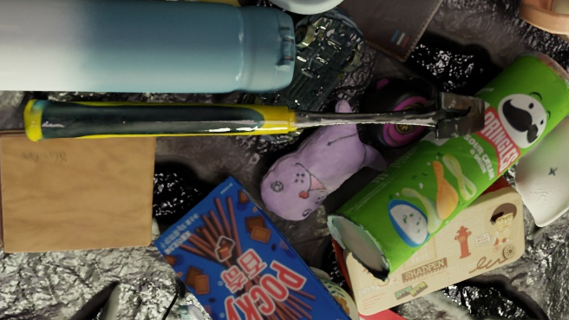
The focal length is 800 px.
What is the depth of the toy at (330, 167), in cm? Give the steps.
Opposite edges: (266, 209), (367, 144)
Physical span across the view ≈ 10.1 cm
Span in the image = √((367 − 266)² + (209 − 144)²) = 120 px
Distance from the camera = focal length × physical span / span in the image = 800 × 10.1 / 120 = 67.3 cm
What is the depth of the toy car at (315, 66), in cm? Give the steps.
Opposite edges: (338, 9), (268, 104)
Physical span across the view ≈ 9.3 cm
Span in the image = √((338 − 268)² + (104 − 9)²) = 118 px
Distance from the camera = focal length × physical span / span in the image = 800 × 9.3 / 118 = 63.1 cm
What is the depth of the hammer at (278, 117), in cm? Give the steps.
Opposite edges: (22, 120), (484, 114)
Physical span across the view ≈ 32.8 cm
Span in the image = √((484 − 22)² + (120 − 114)²) = 462 px
Distance from the camera = focal length × physical span / span in the image = 800 × 32.8 / 462 = 56.8 cm
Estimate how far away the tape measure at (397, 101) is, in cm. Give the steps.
Opposite edges: (360, 103), (433, 103)
Physical span across the view ≈ 6.2 cm
Span in the image = 433 − 360 = 73 px
Distance from the camera = focal length × physical span / span in the image = 800 × 6.2 / 73 = 67.9 cm
